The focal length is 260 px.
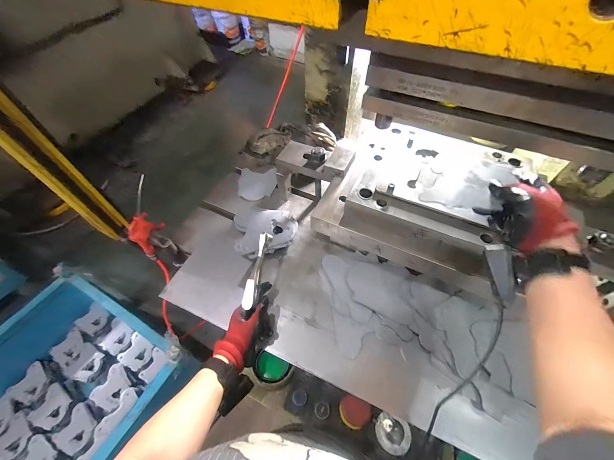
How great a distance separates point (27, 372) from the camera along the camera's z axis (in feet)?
3.801

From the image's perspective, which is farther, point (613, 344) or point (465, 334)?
point (465, 334)

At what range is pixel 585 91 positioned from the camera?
0.227 meters

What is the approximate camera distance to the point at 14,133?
403mm

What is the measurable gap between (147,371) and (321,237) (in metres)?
1.024

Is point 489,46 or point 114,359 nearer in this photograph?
point 489,46

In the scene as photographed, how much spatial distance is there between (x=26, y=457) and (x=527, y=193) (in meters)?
1.777

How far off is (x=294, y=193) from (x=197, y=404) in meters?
0.551

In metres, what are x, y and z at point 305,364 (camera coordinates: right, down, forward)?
(-0.003, 0.267, 0.526)

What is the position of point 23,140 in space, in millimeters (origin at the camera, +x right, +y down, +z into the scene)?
(-448, -141, 418)

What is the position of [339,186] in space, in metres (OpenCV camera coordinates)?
(0.073, -0.098, 0.596)

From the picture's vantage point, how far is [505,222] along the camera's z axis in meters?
0.404

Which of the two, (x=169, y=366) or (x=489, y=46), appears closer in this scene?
(x=489, y=46)

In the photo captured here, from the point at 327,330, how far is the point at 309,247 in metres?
0.209

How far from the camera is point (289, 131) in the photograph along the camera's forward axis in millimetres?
847

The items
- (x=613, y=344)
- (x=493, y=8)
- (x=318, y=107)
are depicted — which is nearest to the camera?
(x=493, y=8)

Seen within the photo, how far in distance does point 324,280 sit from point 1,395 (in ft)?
5.017

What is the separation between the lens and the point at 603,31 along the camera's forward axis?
15.6 cm

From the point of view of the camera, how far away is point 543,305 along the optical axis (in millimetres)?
308

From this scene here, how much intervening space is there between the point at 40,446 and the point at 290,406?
122.2cm

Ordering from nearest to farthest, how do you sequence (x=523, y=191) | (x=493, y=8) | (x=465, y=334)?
(x=493, y=8) < (x=523, y=191) < (x=465, y=334)

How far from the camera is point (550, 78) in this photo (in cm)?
23.1

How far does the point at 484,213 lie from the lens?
1.365ft
